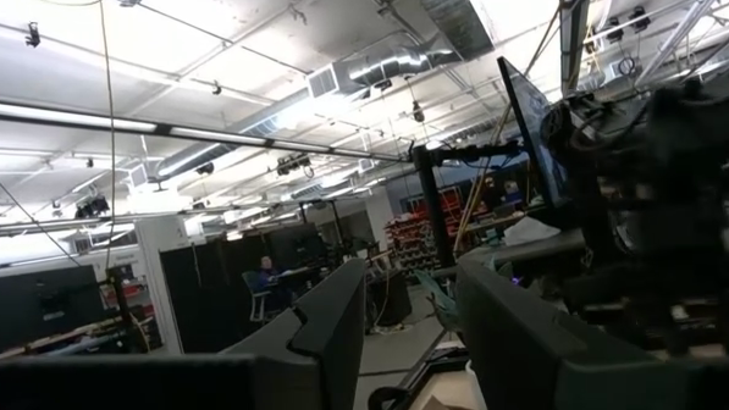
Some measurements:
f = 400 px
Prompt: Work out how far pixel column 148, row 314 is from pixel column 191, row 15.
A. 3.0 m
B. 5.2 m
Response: A.

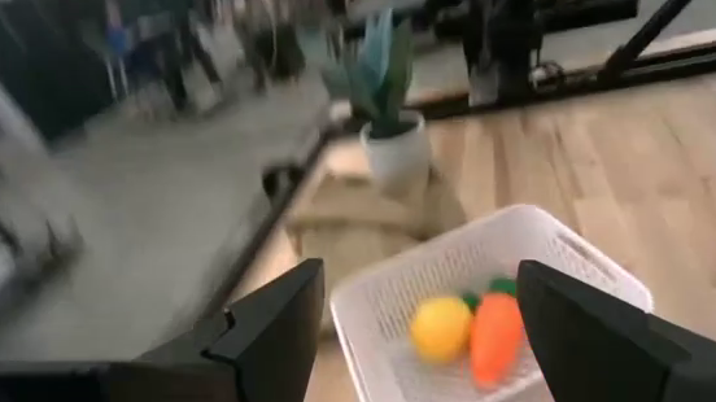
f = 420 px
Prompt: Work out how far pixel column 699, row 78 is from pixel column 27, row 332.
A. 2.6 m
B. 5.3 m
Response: A.

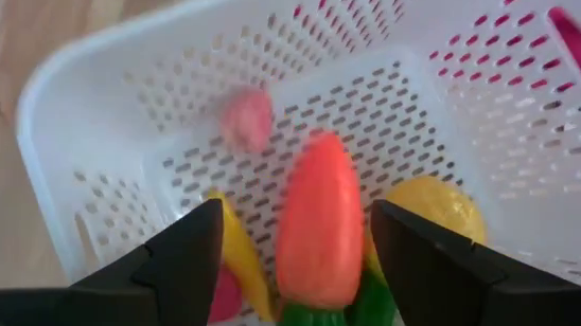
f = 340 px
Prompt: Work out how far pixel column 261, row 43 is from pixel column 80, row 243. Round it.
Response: 0.1 m

